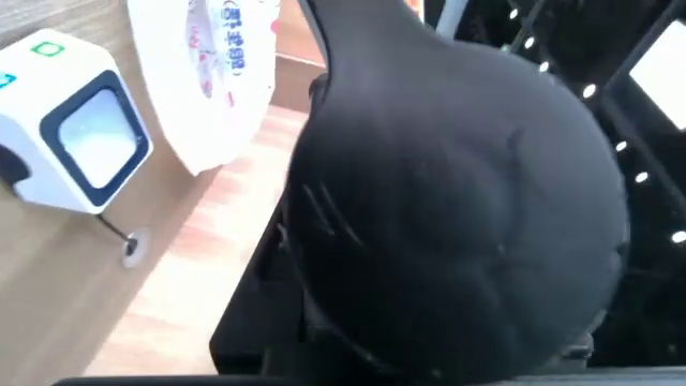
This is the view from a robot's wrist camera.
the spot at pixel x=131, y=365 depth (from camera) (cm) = 45
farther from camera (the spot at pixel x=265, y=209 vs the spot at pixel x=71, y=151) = spot at pixel x=265, y=209
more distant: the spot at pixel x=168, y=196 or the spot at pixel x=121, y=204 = spot at pixel x=168, y=196
